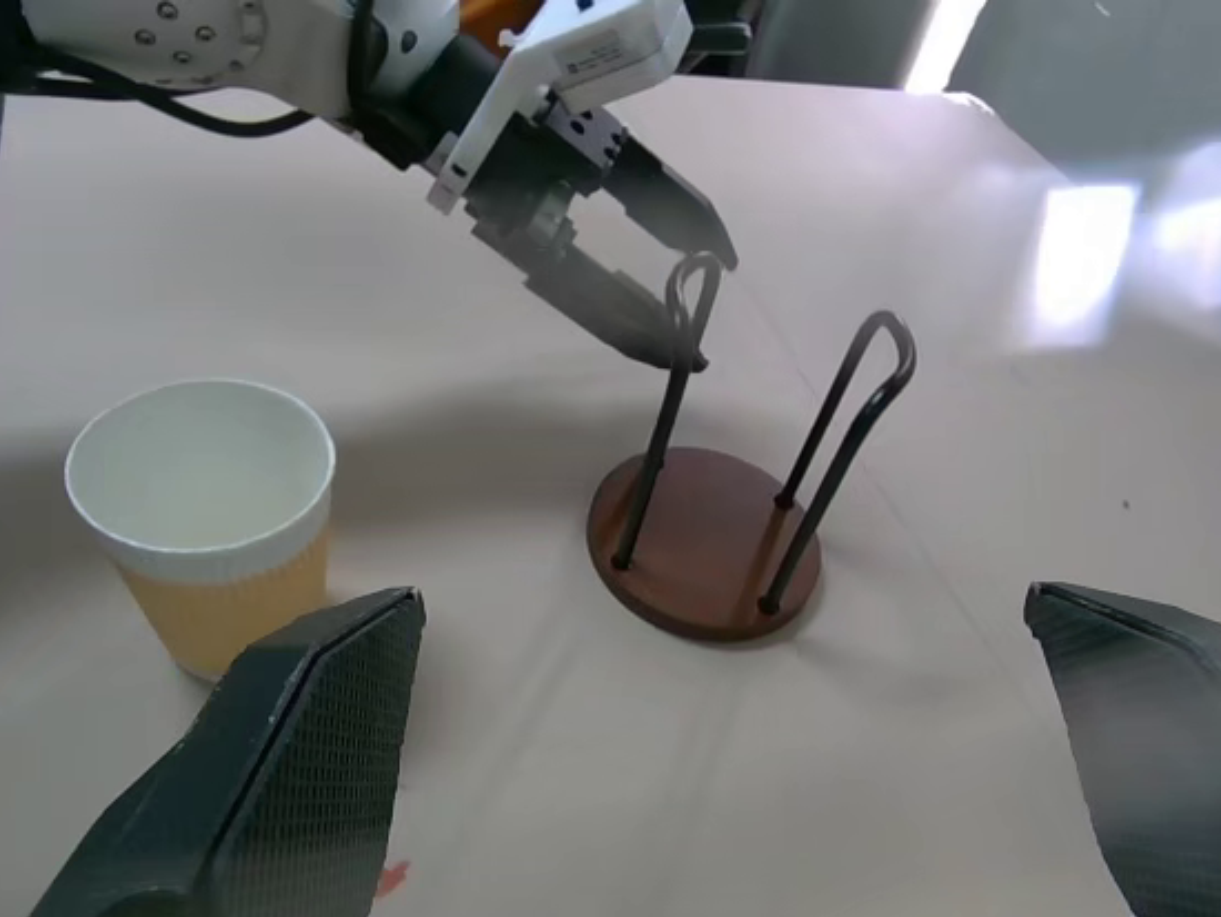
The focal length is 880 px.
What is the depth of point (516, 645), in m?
0.335
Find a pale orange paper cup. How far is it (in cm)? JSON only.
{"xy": [198, 482], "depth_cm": 28.4}
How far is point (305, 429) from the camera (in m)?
0.275
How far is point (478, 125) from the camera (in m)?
0.293
